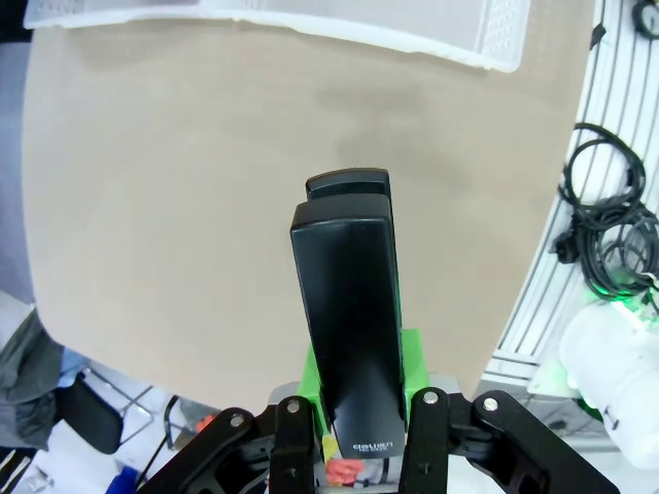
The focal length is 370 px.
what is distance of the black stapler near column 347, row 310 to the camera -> ~4.1 inches
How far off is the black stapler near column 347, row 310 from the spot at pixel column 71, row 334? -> ~19.9 inches
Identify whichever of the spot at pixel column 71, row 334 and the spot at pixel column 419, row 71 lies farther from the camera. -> the spot at pixel column 71, row 334
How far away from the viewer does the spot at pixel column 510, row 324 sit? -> ~19.4 inches
